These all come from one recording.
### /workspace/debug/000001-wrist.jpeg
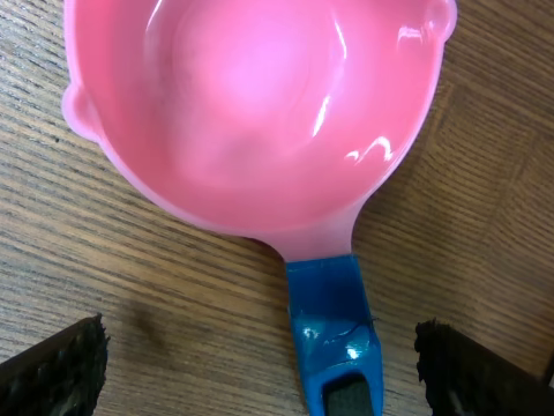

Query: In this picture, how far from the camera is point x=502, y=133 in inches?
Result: 5.0
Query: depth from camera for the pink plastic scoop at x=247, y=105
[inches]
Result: 4.0
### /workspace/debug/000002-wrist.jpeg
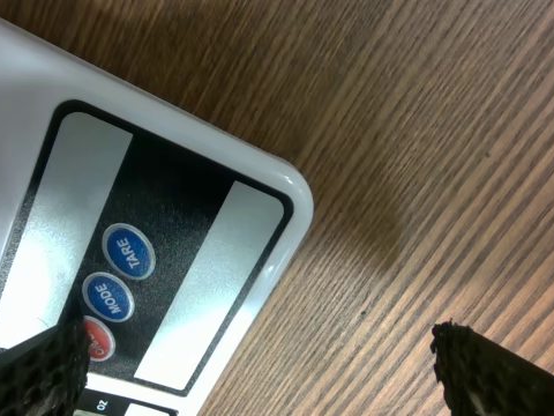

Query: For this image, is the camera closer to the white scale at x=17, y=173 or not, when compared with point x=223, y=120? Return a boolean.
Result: True
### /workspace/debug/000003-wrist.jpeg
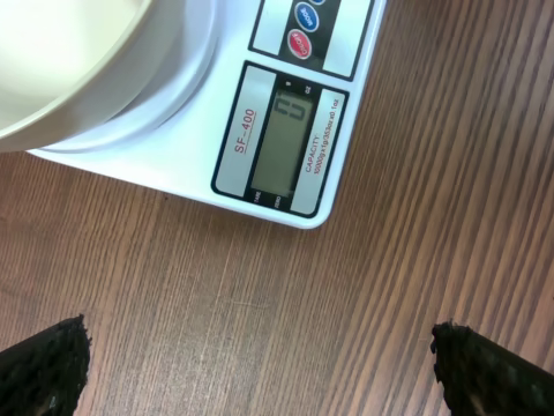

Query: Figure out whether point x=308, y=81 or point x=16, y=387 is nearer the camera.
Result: point x=16, y=387
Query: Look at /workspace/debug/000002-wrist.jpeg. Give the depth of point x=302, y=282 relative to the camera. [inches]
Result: 4.6
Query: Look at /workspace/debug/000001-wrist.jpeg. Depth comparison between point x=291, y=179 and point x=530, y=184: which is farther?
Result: point x=530, y=184
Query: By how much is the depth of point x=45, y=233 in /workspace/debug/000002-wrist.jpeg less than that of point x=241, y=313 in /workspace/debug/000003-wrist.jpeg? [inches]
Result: 4.9
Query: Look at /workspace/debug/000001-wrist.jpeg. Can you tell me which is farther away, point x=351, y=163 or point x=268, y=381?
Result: point x=268, y=381
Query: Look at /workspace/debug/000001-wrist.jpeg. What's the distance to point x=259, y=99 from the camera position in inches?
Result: 4.1
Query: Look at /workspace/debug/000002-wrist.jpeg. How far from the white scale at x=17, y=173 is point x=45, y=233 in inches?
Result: 0.6
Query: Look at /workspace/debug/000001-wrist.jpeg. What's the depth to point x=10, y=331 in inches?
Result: 4.0
